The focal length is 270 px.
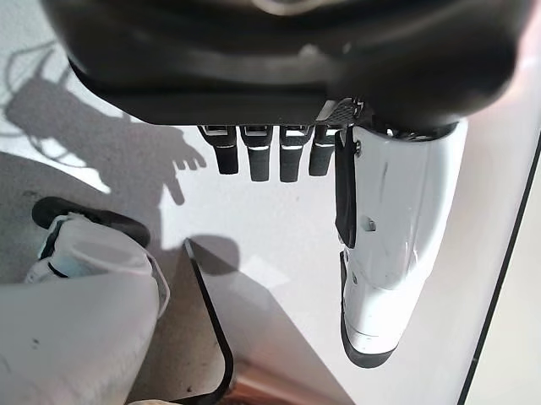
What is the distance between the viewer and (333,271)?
81.7 cm

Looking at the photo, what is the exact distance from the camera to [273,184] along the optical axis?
675mm
